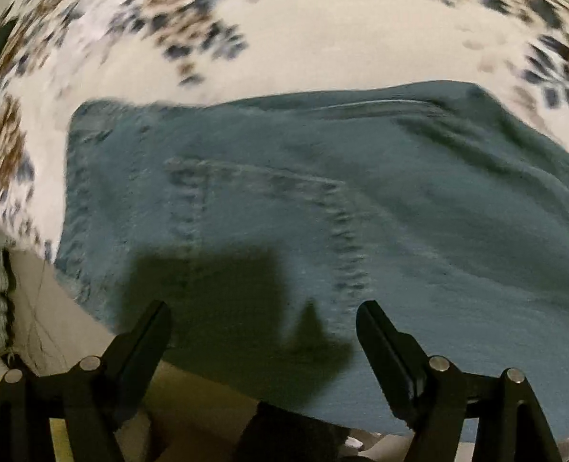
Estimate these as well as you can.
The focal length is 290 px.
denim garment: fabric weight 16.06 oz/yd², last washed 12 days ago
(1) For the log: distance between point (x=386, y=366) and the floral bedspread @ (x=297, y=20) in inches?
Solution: 8.6 in
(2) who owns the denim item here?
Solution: Can't tell who owns it from the photo.
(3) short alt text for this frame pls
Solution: Blue denim garment on floral fabric, below a gripper's view
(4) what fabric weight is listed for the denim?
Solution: It's listed at 16.06 oz/yd².
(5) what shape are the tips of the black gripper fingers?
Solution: Pointed, roughly triangular
